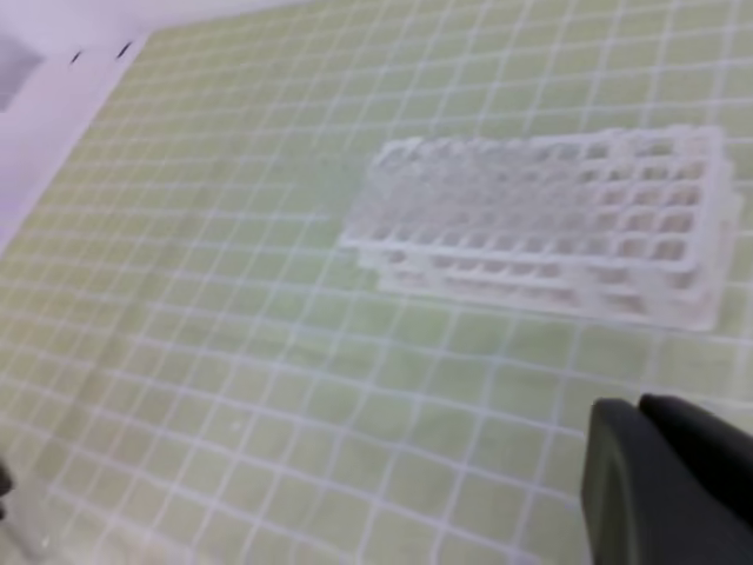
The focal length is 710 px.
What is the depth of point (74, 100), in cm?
108.7
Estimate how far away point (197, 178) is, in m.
0.799
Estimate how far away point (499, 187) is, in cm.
47.8
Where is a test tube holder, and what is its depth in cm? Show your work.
Pixel: (553, 224)
Endpoints: (362, 185), (735, 232)
Size in pixels = √((735 - 362)² + (232 - 185)²) = 376 px
True size ≈ 25.7 cm
Depth = focal length · true size / size in pixels = 710 · 25.7 / 376 = 48.5 cm
